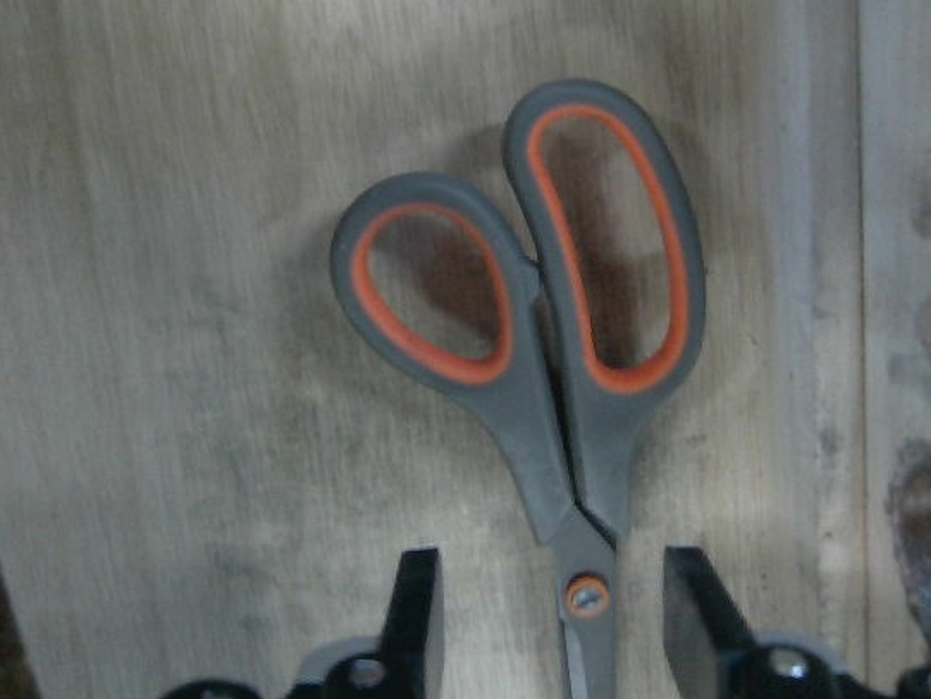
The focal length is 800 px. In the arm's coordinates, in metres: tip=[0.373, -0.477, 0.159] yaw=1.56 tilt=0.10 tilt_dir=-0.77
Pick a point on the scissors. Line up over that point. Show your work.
Scissors: pixel (570, 469)
Spot straight below the gripper: (551, 518)
Offset right in the picture ≈ 0.005 m
Offset up in the picture ≈ 0.012 m
Picture right, in the arm's axes = (cos(yaw), sin(yaw)) = (cos(1.56), sin(1.56)) = (0.011, 1.000)
Picture up, in the arm's axes = (-sin(yaw), cos(yaw)) = (-1.000, 0.011)
Move = offset right · picture right + offset up · picture up = 0.005 · (0.011, 1.000) + 0.012 · (-1.000, 0.011) = (-0.012, 0.005) m
Target = tip + move = (0.373, -0.477) + (-0.012, 0.005) = (0.361, -0.472) m
Distance to move = √((-0.012)² + 0.005²) = 0.013 m
Lined up before moving (within 0.02 m)? 0.013 < 0.02, so yes
